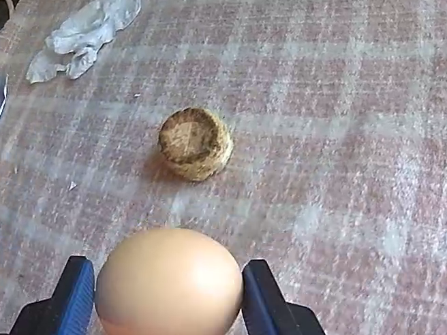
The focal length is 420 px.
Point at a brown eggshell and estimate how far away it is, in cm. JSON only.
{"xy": [170, 293], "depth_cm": 10.2}
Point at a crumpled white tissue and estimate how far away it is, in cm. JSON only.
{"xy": [90, 31], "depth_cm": 33.6}
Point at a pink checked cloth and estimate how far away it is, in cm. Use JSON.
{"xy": [431, 65], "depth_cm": 17.0}
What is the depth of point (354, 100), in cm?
19.3
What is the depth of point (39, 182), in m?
0.313
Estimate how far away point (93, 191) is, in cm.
27.6
